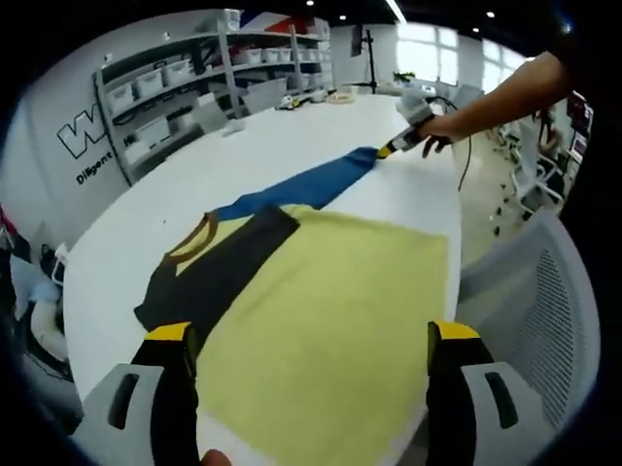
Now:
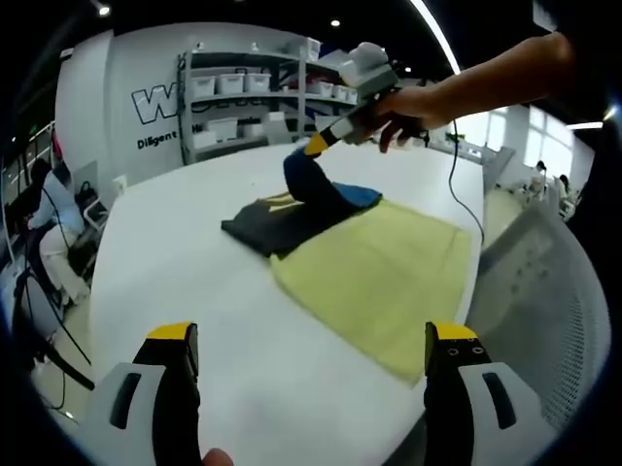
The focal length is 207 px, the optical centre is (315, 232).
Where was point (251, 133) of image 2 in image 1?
[183, 124]
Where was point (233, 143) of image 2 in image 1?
[167, 143]
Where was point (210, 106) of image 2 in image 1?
[135, 112]
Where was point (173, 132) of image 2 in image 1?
[107, 153]
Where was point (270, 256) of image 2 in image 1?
hidden
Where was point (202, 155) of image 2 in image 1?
[139, 169]
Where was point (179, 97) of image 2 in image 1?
[102, 117]
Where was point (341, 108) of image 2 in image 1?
[276, 70]
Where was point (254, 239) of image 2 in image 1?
hidden
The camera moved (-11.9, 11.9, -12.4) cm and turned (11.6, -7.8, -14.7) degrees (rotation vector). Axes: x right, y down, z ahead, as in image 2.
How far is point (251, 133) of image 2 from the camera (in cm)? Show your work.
Match in image 1: (183, 124)
Lens distortion: too large to triangulate
Depth ≈ 223.7 cm
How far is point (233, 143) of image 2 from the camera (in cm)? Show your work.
Match in image 1: (167, 143)
Lens distortion: too large to triangulate
Depth ≈ 203.4 cm
